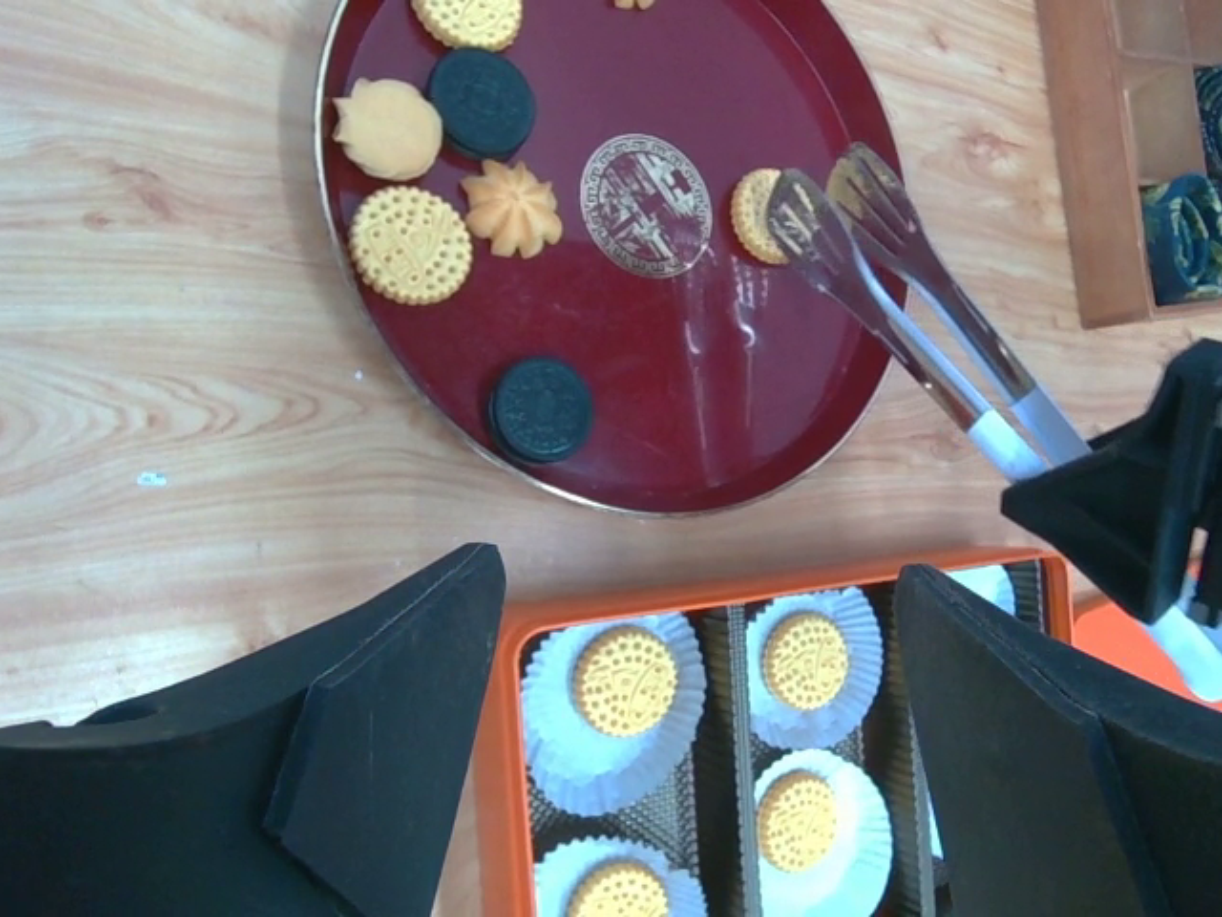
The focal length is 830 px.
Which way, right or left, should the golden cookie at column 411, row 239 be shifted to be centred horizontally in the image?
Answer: Right
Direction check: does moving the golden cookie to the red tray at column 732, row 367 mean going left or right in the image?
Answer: Right
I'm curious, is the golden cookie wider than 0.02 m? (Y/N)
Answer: Y
